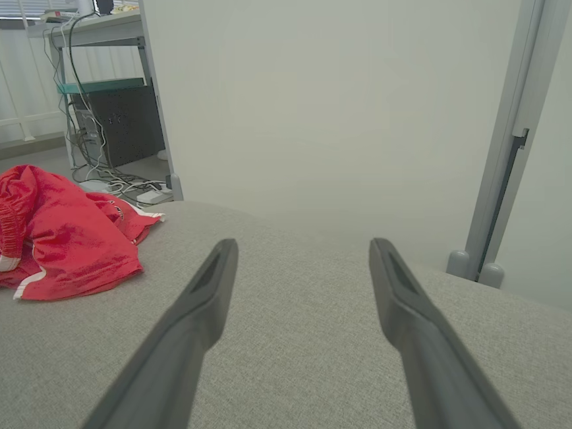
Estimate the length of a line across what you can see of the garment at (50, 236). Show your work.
Actual size ≈ 15.0 cm
Edges: (28, 298), (71, 182)
Size in pixels = √((71 - 28)² + (298 - 182)²) = 124 px
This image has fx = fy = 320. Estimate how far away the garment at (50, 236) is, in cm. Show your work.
Distance = focal length · actual size / size in pixels = 320 · 15.0 / 124 = 38.7 cm
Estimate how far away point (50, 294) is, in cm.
35.8
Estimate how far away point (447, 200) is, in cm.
66.6
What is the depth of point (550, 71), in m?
0.485
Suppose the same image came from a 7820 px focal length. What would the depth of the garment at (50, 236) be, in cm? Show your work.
Distance = focal length · actual size / size in pixels = 7820 · 15.0 / 124 = 946.0 cm
